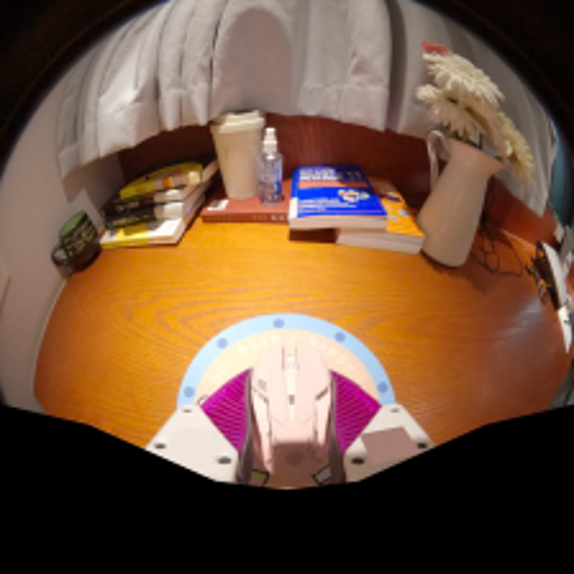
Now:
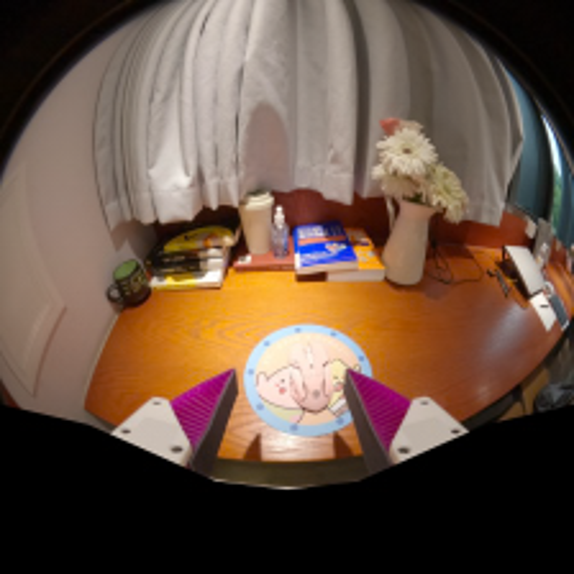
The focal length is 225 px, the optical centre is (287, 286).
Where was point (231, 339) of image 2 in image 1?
[172, 328]
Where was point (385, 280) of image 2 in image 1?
[421, 254]
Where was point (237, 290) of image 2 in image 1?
[199, 250]
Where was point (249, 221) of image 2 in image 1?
[226, 149]
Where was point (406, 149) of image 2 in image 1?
[466, 72]
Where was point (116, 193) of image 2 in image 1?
[74, 137]
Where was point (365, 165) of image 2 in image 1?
[402, 91]
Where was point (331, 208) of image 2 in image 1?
[349, 148]
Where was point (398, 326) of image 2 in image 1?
[440, 331]
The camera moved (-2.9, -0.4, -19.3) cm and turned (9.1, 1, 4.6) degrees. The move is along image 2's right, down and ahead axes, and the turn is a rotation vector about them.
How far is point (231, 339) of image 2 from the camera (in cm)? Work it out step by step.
Match in image 1: (172, 328)
Lens distortion: too large to triangulate
Depth ≈ 42.3 cm
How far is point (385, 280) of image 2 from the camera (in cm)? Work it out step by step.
Match in image 1: (421, 254)
Lens distortion: too large to triangulate
Depth ≈ 53.9 cm
